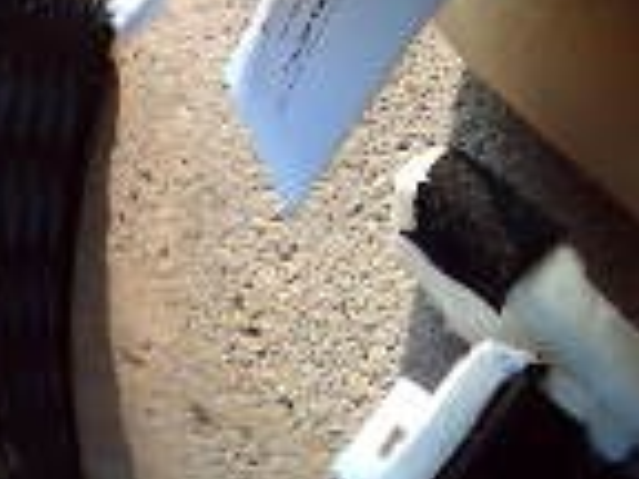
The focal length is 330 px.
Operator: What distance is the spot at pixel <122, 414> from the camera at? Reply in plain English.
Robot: About 11.3 centimetres from the camera.
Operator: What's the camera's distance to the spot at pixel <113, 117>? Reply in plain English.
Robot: Roughly 11.9 centimetres from the viewpoint.
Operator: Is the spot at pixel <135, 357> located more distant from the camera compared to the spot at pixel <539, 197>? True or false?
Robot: True
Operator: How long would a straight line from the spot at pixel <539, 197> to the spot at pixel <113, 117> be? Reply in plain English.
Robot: Roughly 14.2 centimetres in a straight line.
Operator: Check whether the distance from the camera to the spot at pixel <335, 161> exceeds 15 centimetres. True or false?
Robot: False
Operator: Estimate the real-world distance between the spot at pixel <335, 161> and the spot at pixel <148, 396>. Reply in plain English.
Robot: Looks like 10.5 centimetres.
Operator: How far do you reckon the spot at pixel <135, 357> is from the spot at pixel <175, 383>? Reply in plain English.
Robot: Best guess: 2.2 centimetres.
